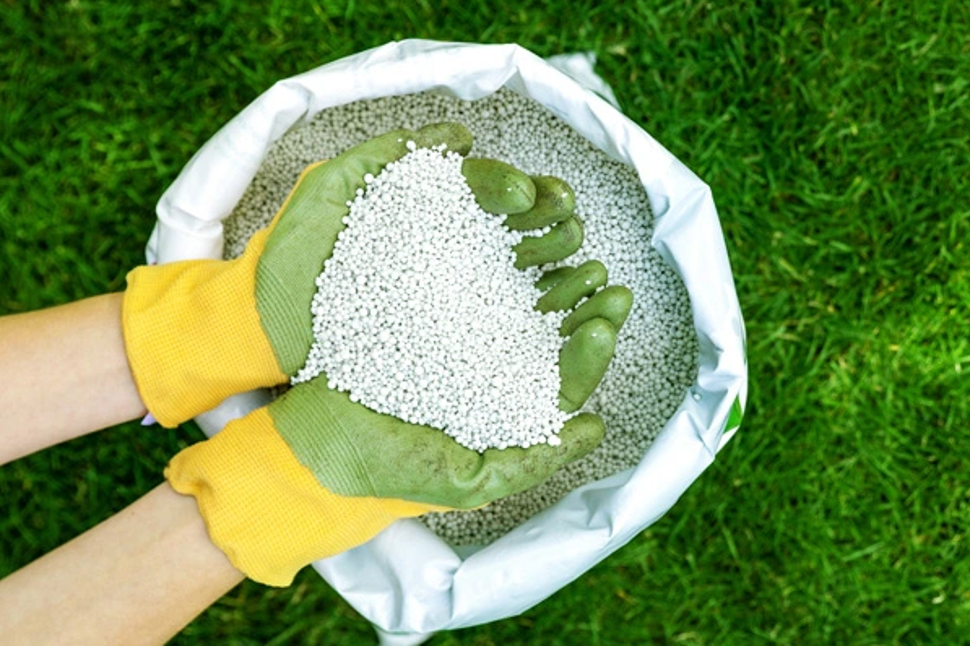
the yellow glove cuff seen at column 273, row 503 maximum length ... 4.9 in
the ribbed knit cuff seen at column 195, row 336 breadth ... 2.8 in
